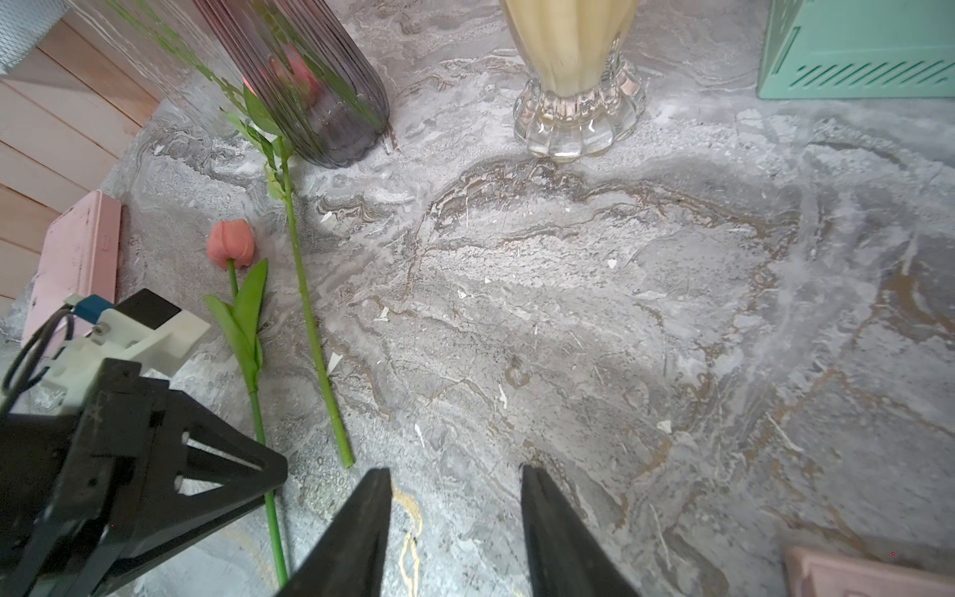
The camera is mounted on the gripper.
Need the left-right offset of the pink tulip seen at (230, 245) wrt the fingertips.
About 20.4 centimetres to the left, I think.
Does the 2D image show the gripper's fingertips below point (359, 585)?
No.
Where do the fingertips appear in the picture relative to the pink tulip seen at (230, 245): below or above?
The fingertips appear below the pink tulip seen at (230, 245) in the picture.
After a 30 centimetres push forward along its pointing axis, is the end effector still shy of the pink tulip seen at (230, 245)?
No
